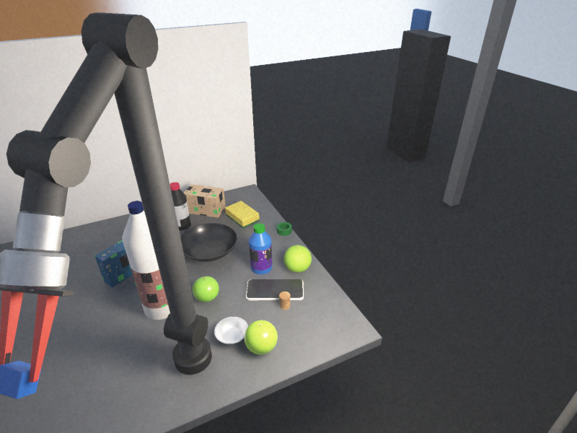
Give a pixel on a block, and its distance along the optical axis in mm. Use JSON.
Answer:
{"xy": [16, 379], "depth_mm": 454}

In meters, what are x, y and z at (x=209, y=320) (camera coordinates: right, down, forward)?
(-0.195, 0.257, 0.985)

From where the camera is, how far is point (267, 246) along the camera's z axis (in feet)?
3.533

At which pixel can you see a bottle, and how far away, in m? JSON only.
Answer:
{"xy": [144, 263], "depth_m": 0.886}

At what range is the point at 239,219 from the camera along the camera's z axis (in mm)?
1294

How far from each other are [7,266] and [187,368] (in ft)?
1.595

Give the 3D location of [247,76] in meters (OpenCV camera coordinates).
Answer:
(-0.135, -0.465, 1.322)

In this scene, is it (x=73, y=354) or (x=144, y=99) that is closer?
(x=144, y=99)

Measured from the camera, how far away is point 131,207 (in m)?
0.839

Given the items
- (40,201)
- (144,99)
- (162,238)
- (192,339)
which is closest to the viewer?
(40,201)

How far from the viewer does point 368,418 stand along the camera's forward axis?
1399 mm

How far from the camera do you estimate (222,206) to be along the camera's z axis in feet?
4.513

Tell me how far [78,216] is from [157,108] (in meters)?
0.446

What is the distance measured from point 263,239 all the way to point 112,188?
59.3 centimetres

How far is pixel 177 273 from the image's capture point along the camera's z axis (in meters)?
0.720

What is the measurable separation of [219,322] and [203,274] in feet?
0.690

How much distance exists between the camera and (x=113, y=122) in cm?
121.3

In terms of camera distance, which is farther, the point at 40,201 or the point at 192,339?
the point at 192,339

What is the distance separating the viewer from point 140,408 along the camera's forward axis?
80.0cm
